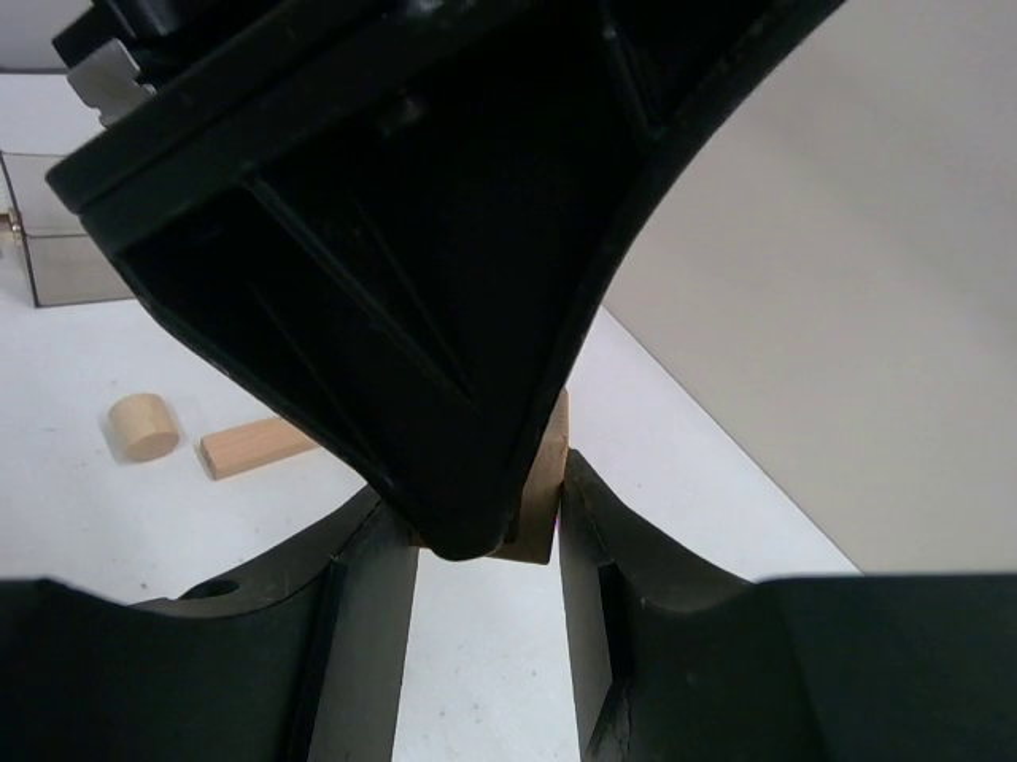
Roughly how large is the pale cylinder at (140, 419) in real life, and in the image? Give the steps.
True size ~ 3.8 cm
Endpoints: (130, 396), (158, 457)
Size in pixels = sqrt((158 - 130)**2 + (457 - 396)**2) = 67 px
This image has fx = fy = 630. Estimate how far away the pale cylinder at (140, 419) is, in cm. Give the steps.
Depth = focal length * true size / size in pixels = 630 * 3.8 / 67 = 35.7 cm
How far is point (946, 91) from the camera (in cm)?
40.4
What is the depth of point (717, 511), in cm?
53.3
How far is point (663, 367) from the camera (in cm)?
62.9
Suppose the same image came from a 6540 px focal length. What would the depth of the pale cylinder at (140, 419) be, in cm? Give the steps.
Depth = focal length * true size / size in pixels = 6540 * 3.8 / 67 = 370.9 cm
